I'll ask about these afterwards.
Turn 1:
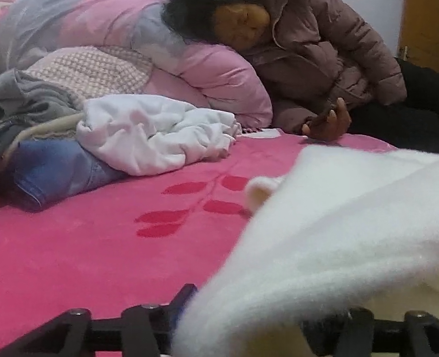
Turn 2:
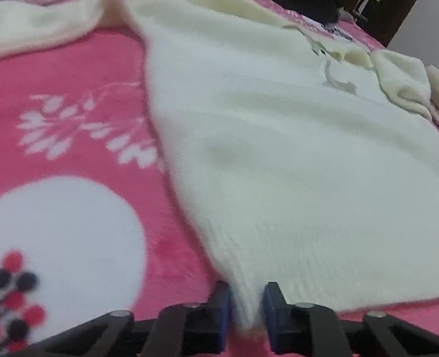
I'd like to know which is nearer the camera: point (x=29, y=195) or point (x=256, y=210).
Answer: point (x=29, y=195)
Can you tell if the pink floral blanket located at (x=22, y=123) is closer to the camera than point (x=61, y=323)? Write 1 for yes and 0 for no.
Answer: 0
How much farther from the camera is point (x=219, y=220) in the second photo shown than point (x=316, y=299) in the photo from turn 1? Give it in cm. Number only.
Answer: 9.1
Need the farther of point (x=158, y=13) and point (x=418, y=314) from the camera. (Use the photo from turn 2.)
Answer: point (x=158, y=13)
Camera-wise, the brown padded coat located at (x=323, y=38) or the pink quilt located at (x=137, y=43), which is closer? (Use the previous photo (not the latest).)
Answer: pink quilt
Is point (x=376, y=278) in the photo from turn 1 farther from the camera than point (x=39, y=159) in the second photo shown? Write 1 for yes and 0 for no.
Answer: 0
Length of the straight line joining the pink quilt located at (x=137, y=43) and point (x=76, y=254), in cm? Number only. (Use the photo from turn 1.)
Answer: 55.5
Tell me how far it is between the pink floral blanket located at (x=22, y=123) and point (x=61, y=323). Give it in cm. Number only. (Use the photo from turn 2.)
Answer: 13.9
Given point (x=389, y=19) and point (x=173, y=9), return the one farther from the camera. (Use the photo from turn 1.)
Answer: point (x=389, y=19)
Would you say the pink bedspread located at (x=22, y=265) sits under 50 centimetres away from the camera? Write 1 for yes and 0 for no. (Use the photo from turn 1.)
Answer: 1
